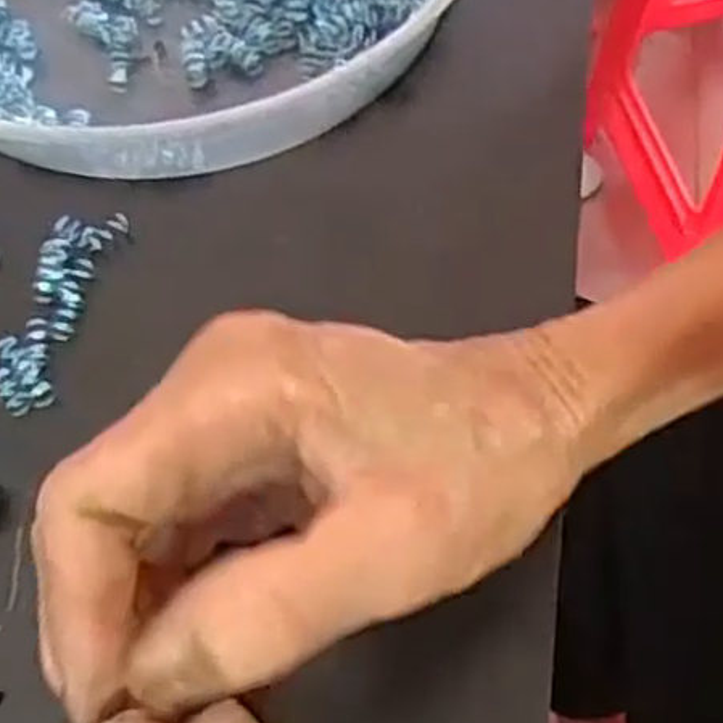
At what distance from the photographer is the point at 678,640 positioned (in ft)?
1.957

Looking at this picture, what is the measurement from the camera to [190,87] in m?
0.358

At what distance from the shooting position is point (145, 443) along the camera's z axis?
0.701 ft

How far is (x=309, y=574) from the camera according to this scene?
0.200m

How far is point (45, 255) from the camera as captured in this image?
32.7cm

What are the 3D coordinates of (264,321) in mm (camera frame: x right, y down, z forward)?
(-20, -9, 232)

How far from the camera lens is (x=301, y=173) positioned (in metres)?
0.343

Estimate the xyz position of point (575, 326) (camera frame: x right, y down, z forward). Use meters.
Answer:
(0.051, -0.009, 0.256)

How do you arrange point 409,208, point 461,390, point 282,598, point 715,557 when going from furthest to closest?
1. point 715,557
2. point 409,208
3. point 461,390
4. point 282,598

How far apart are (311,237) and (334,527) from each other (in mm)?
146

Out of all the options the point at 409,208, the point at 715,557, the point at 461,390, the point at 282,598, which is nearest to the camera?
the point at 282,598

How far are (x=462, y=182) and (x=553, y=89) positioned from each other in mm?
51

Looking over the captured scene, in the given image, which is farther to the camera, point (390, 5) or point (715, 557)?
point (715, 557)

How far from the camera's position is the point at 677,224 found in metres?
1.053

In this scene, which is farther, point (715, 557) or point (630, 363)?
point (715, 557)

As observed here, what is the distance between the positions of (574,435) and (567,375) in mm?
15

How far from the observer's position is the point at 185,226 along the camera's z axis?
1.096ft

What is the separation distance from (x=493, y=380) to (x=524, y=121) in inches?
6.03

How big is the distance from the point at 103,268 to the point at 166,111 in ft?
0.208

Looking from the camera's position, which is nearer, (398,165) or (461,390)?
(461,390)

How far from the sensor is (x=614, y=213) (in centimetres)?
126.5

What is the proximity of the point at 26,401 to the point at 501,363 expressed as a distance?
5.57 inches

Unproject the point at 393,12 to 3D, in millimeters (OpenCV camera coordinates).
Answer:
(11, -117, 358)
